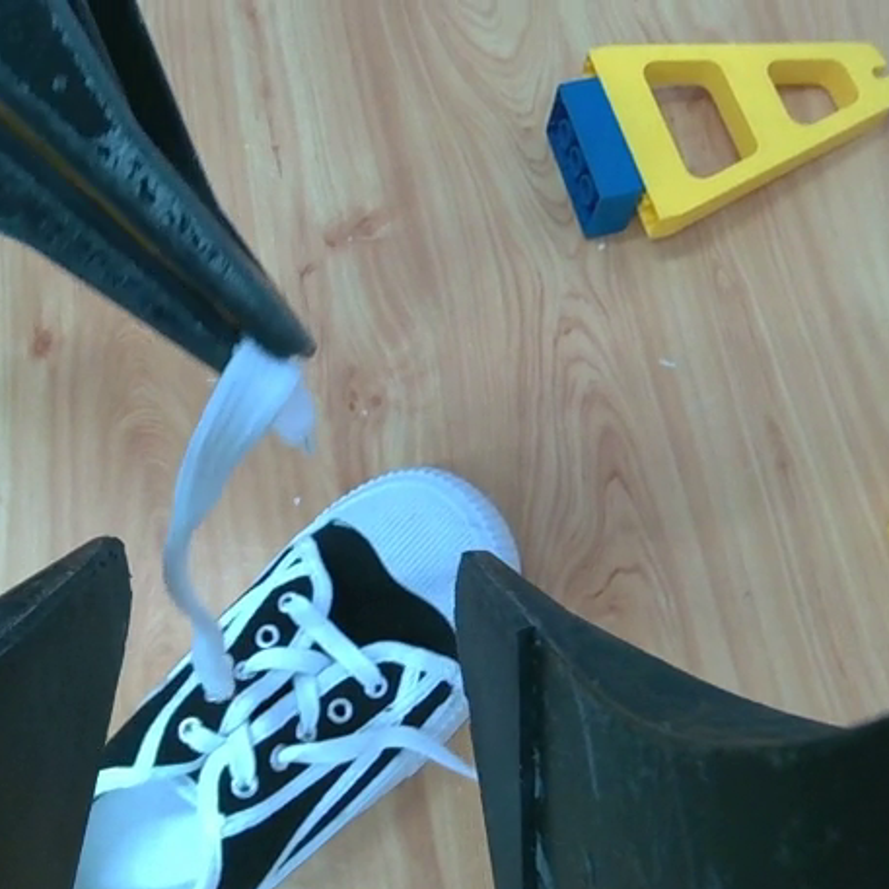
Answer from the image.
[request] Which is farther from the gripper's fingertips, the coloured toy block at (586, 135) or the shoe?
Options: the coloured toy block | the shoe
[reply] the coloured toy block
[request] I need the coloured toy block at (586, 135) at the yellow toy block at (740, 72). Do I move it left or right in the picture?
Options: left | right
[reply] right
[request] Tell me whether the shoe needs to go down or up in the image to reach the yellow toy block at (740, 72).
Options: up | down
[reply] up
